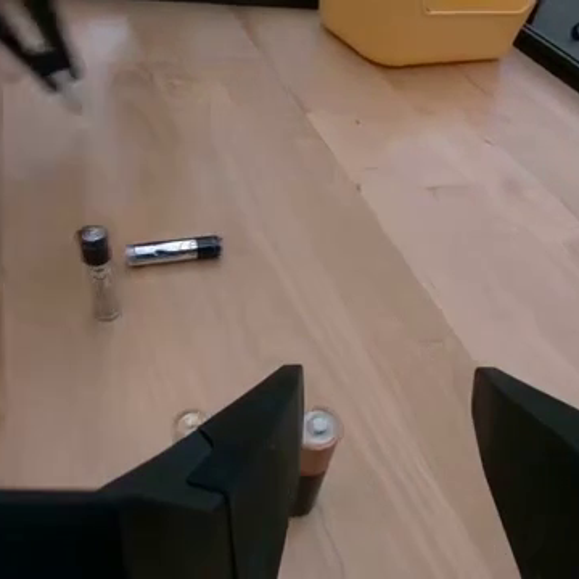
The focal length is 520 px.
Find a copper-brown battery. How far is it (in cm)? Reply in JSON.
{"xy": [324, 427], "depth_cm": 14.6}
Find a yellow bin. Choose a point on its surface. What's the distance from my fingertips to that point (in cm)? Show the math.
Where the fingertips would meet: at (392, 382), depth ≈ 10.9 cm
Yellow bin: at (406, 32), depth ≈ 43.3 cm
Forward = object depth − fingertip depth = 43.3 − 10.9 = 32.4 cm
Right of the fingertips ≈ 4.3 cm
Down from the fingertips ≈ -23.6 cm
Straight-line distance = √(forward² + right² + down²) = √(32.4² + 4.3² + (-23.6)²) = 40.3 cm
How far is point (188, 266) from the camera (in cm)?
24.7
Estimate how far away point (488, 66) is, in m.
0.511
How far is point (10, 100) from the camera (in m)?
0.316
